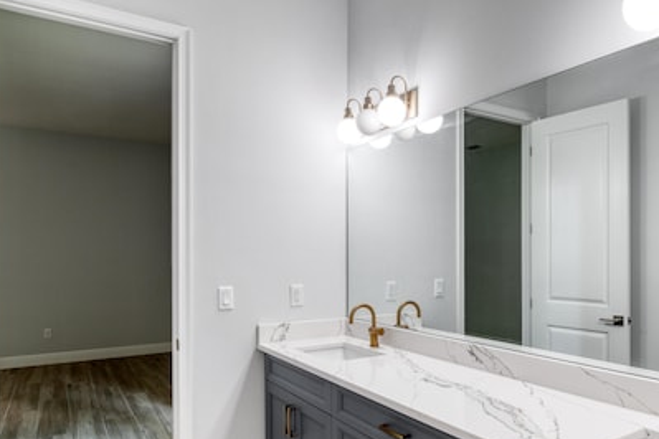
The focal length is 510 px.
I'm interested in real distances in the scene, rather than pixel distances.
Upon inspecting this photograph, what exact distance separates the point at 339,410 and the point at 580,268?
1.00m

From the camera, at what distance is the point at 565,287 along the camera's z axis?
166cm

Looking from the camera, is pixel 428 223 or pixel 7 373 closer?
pixel 428 223

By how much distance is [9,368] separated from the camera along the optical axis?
6.01 m

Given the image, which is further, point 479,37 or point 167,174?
point 167,174

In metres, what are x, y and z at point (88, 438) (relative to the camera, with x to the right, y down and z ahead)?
(-1.65, 1.52, 3.61)

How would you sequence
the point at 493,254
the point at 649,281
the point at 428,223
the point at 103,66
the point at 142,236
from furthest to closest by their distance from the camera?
the point at 142,236 → the point at 103,66 → the point at 428,223 → the point at 493,254 → the point at 649,281

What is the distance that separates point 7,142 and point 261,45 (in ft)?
15.7

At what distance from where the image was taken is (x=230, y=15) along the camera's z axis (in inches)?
103

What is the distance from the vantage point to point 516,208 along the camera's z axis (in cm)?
189

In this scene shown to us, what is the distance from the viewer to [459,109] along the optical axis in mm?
2174

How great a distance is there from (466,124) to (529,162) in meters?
0.41

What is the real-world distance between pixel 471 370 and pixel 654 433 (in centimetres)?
81

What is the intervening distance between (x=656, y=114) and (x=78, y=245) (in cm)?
645

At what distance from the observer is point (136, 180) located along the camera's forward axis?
6.88 metres

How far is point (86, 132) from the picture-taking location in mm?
6501

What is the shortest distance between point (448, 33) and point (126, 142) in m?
5.52

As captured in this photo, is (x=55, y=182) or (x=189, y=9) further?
(x=55, y=182)

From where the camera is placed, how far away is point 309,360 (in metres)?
2.11

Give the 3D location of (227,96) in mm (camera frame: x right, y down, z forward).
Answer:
(-479, -583, 2575)

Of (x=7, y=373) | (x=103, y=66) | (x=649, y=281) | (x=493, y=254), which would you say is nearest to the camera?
(x=649, y=281)

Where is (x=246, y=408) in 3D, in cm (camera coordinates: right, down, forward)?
(-40, 94, 251)

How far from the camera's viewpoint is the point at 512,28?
1.90 meters
